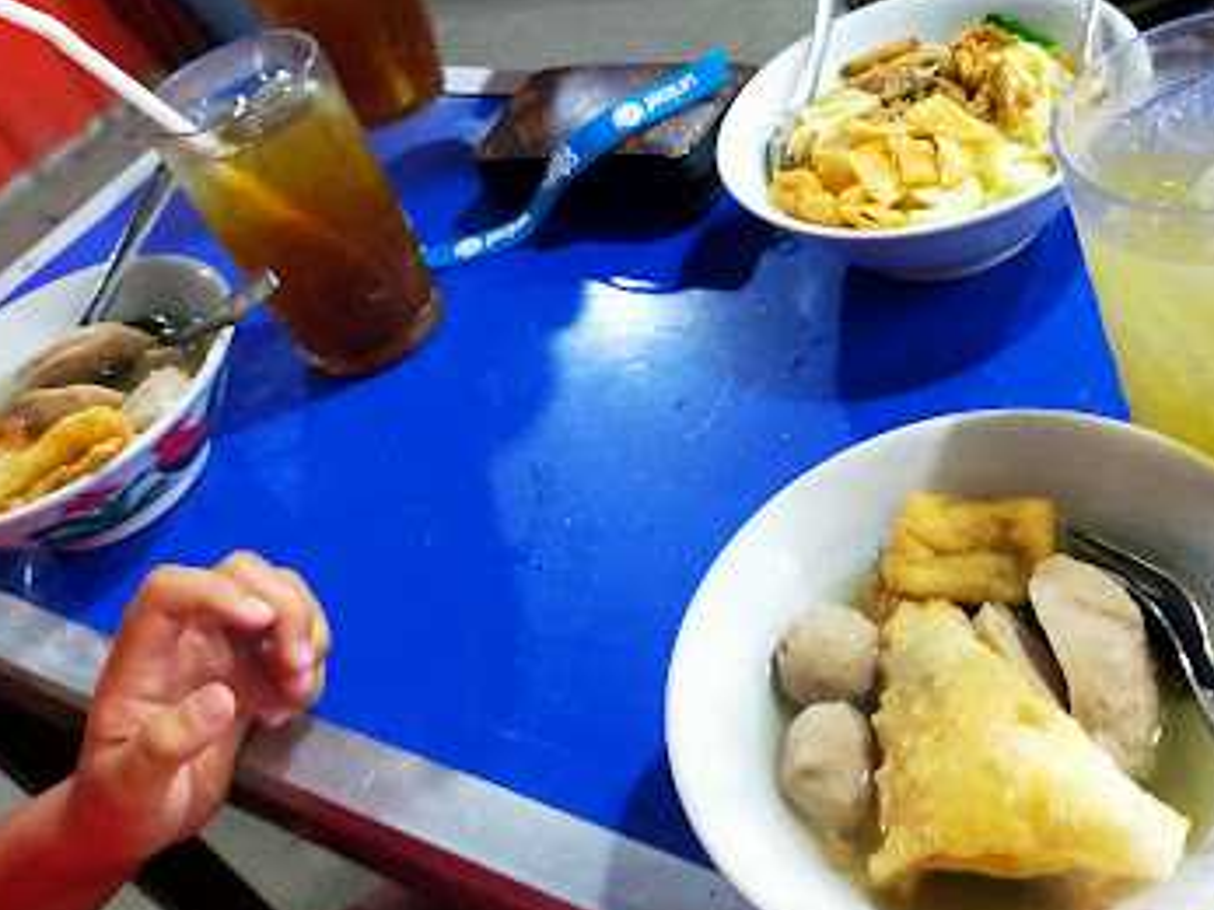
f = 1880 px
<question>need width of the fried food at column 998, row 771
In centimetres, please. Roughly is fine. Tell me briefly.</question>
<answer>That'd be about 5 cm.</answer>
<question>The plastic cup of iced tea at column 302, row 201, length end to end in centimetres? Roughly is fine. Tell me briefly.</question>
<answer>It's 12 cm long.</answer>
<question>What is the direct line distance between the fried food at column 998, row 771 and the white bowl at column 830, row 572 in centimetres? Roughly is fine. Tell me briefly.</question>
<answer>Around 9 cm, point to point.</answer>
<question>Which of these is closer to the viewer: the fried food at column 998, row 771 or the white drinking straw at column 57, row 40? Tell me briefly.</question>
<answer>The fried food sits closer.</answer>
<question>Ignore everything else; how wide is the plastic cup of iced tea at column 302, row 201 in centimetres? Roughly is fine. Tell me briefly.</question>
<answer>Roughly 6 cm.</answer>
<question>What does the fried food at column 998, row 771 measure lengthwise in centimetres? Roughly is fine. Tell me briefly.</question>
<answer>Around 7 cm, longest side.</answer>
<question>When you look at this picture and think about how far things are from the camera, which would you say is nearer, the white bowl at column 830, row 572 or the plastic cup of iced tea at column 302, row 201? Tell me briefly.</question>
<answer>It looks like the white bowl is nearer.</answer>
